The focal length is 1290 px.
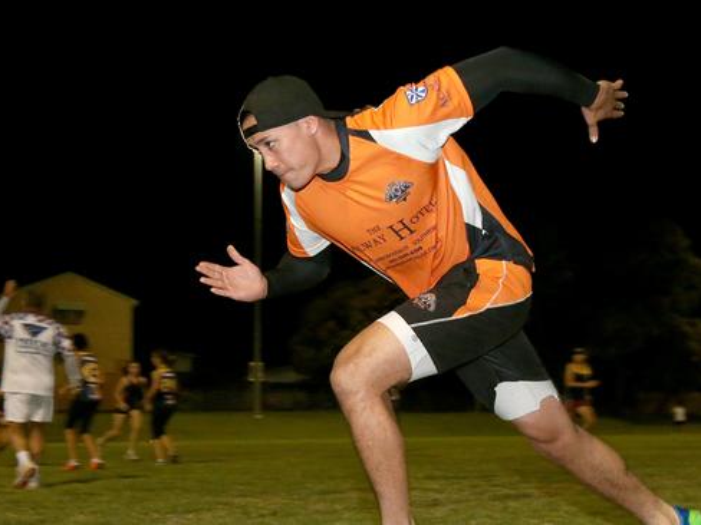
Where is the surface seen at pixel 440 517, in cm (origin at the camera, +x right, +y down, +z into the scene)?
(68, 192, 970)

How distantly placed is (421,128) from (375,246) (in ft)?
1.87

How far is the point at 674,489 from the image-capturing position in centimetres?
1203

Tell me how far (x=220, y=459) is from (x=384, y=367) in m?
14.5

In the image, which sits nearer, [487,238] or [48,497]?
[487,238]

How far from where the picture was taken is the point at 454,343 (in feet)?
18.0

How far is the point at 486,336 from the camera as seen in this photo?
5.57m

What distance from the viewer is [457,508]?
1028cm

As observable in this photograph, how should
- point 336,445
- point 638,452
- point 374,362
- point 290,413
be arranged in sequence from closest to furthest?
1. point 374,362
2. point 638,452
3. point 336,445
4. point 290,413

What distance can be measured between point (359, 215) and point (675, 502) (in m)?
6.38

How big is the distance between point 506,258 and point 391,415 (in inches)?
35.8

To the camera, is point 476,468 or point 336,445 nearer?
point 476,468

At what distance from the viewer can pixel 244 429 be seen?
4174 centimetres

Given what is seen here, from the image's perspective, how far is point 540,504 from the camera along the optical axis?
10.5 m

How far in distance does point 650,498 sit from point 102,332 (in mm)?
64674

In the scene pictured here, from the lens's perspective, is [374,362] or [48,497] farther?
[48,497]

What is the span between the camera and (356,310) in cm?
5194

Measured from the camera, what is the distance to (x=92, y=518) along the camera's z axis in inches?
394

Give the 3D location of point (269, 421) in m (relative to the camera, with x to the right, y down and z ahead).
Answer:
(-2.95, 5.76, 46.67)

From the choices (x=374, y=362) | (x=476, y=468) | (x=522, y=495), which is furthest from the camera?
(x=476, y=468)

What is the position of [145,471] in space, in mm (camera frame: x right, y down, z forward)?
(-2573, 2627, 16171)

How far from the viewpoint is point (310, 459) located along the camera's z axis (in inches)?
710

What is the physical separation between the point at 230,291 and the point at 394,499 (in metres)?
1.27
